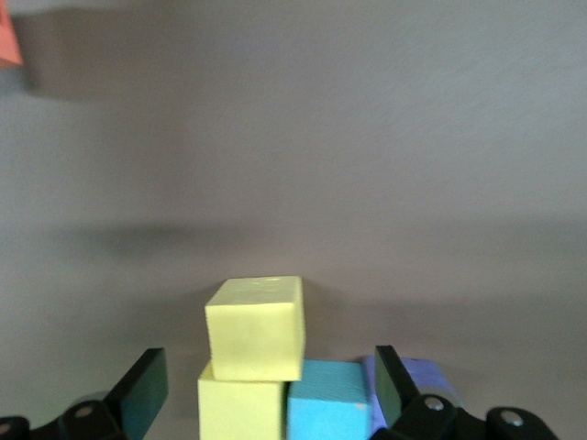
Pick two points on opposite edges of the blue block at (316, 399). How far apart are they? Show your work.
Physical size ≈ 5.7 cm
Opposite edges: (289, 399), (367, 399)
Apparent size = 367 - 289 = 78 px
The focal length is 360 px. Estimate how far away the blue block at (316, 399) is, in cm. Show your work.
Depth = focal length · physical size / apparent size = 360 · 5.7 / 78 = 26.3 cm
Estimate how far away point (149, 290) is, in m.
0.317
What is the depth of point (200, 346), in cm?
32.3
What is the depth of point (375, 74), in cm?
27.0
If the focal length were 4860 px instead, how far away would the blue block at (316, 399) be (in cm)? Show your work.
Depth = focal length · physical size / apparent size = 4860 · 5.7 / 78 = 355.2 cm
